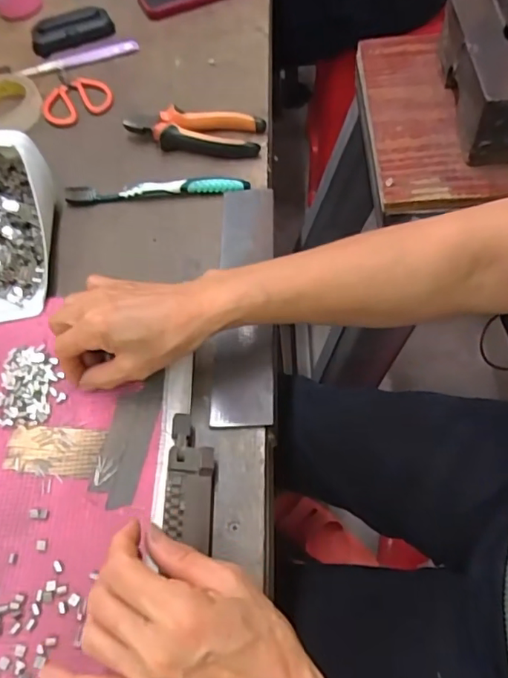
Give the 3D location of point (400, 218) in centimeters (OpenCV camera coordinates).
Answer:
(15.9, -13.1, 57.8)

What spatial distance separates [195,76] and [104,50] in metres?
0.15

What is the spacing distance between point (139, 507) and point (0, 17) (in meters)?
0.76

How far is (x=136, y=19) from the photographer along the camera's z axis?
0.73 meters

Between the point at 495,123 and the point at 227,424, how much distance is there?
1.312 ft

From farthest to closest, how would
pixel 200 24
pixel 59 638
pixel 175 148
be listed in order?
pixel 200 24
pixel 175 148
pixel 59 638

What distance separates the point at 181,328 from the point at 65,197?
0.26 metres

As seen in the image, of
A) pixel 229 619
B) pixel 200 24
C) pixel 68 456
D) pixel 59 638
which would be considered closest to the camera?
pixel 229 619

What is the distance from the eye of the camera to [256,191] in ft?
1.72

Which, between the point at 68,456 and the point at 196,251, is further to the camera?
the point at 196,251

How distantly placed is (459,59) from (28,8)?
0.61 metres

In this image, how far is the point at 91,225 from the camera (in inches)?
21.21

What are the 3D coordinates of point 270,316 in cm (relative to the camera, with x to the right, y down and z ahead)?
(1.2, -1.6, 38.7)

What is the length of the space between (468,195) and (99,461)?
0.44 metres

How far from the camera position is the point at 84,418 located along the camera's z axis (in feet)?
1.37

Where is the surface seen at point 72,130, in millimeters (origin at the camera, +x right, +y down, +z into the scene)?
(-213, -244, 623)

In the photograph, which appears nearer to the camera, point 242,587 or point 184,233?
point 242,587

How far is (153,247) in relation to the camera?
1.692 feet

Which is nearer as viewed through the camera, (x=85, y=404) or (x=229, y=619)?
(x=229, y=619)

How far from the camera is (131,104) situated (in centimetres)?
63.4

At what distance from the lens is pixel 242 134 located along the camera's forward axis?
58.2 centimetres

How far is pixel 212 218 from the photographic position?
518 millimetres

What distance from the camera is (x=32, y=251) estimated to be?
48.4cm
